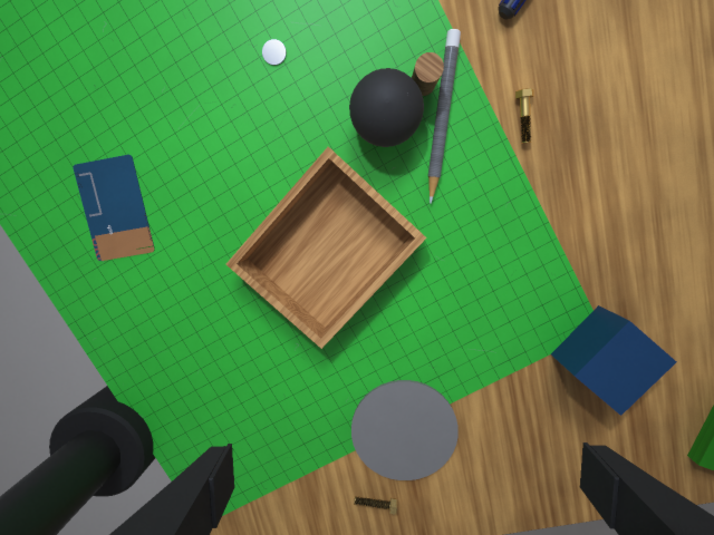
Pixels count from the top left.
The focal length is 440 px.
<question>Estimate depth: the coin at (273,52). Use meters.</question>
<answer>around 0.361 m</answer>
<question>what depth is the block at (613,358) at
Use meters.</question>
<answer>around 0.342 m</answer>
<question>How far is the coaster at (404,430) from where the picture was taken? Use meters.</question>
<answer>around 0.407 m</answer>
